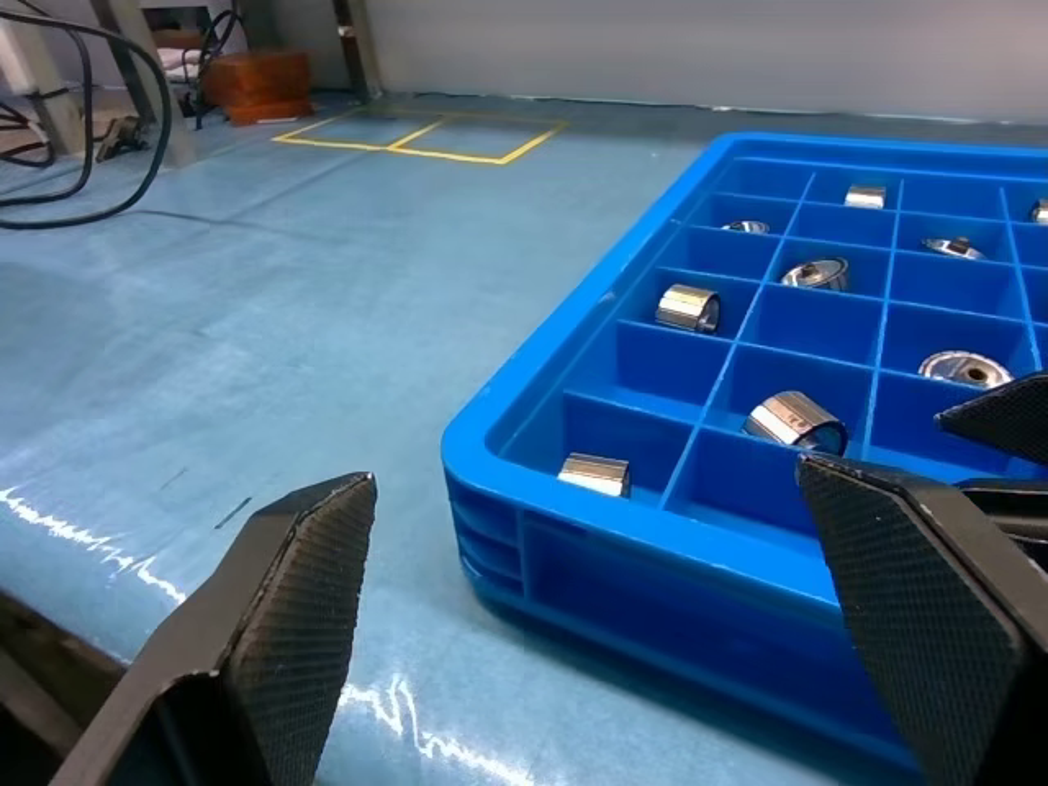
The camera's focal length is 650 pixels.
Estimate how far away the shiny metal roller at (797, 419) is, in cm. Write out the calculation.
Real size: about 3.1 cm
Endpoints: (758, 408), (847, 435)
Size in pixels = sqrt((847 - 758)^2 + (435 - 408)^2) = 93 px
Distance = focal length * real size / size in pixels = 650 * 3.1 / 93 = 21.7 cm
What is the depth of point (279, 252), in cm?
45.2
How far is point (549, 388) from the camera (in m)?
0.218
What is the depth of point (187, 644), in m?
0.063
